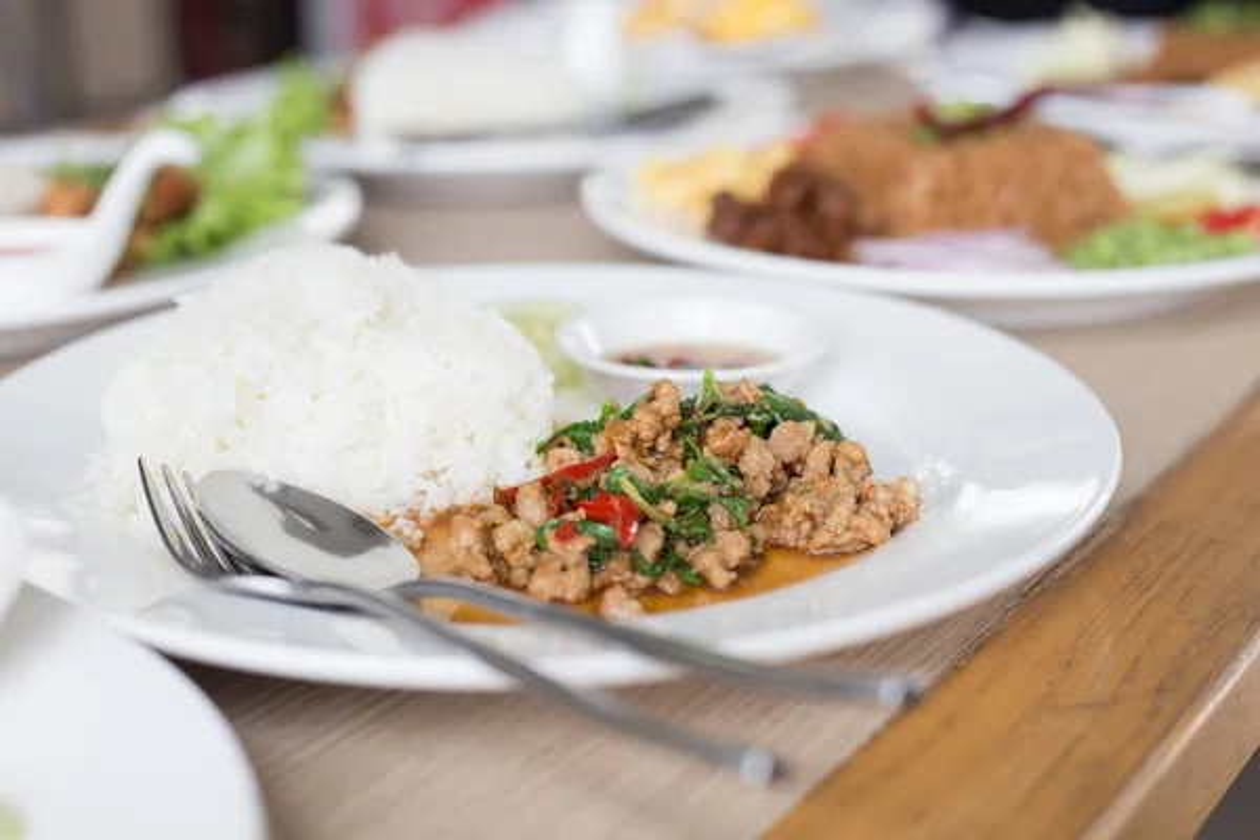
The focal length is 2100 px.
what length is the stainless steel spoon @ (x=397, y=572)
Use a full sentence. The overall length of the stainless steel spoon @ (x=397, y=572) works out to 0.172 metres.
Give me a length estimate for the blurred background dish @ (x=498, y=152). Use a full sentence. Based on the photo, the length of the blurred background dish @ (x=498, y=152) is estimated at 0.280 metres.
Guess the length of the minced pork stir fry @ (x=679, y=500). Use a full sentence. The length of the minced pork stir fry @ (x=679, y=500) is about 0.113 metres.
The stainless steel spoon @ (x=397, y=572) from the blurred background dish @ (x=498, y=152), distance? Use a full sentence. The segment joining the stainless steel spoon @ (x=397, y=572) and the blurred background dish @ (x=498, y=152) has a length of 0.464 metres.
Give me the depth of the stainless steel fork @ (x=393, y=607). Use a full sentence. The range from the camera to the stainless steel fork @ (x=393, y=607) is 0.443 metres.
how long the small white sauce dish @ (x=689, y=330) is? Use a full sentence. Measured end to end, the small white sauce dish @ (x=689, y=330) is approximately 0.086 metres.
